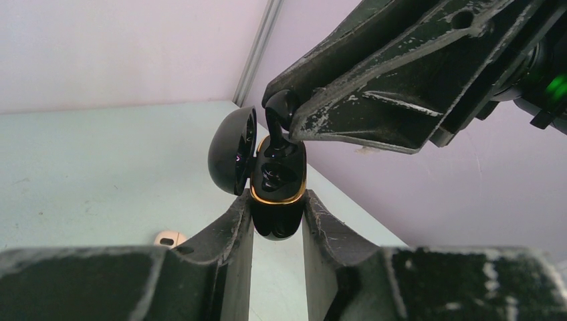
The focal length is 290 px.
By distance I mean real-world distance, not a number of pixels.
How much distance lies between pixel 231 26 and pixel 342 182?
522 mm

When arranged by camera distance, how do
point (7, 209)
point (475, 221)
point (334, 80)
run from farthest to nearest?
point (475, 221) > point (7, 209) > point (334, 80)

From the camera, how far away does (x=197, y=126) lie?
0.736 metres

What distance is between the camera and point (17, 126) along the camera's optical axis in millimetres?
495

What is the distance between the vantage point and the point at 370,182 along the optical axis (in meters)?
0.769

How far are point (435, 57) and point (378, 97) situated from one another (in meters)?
0.035

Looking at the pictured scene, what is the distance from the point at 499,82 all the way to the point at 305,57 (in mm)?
96

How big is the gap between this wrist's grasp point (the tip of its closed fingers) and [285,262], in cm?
38.7

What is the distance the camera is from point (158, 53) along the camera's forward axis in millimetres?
656

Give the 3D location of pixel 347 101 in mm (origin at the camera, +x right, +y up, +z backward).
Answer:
(26, 25, -122)

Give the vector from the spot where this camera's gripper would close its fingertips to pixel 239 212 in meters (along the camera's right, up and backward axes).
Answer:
(-0.015, -0.002, 0.041)

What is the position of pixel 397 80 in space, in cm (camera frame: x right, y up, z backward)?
(5.1, 3.7, -13.0)

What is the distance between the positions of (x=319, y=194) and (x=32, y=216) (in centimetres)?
54.1

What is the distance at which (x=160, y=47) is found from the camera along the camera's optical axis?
65.1 cm

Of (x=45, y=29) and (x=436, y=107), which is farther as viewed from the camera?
(x=45, y=29)

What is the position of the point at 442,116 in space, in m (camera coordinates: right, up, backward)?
(0.076, 0.022, -0.138)

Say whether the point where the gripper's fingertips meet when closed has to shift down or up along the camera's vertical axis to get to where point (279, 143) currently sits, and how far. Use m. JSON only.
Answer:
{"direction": "up", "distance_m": 0.026}

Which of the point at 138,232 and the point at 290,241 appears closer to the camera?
the point at 138,232

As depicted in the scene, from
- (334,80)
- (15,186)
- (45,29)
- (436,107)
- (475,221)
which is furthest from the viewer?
(475,221)

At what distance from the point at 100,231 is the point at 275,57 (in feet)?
2.145

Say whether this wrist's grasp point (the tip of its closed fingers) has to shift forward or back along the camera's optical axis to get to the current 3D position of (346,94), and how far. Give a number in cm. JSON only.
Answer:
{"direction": "back", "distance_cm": 3.2}

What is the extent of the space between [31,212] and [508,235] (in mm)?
864

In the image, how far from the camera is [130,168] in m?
0.527

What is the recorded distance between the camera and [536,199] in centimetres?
57.3

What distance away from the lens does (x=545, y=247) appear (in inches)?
22.95

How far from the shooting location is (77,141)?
525mm

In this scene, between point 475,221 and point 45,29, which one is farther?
point 475,221
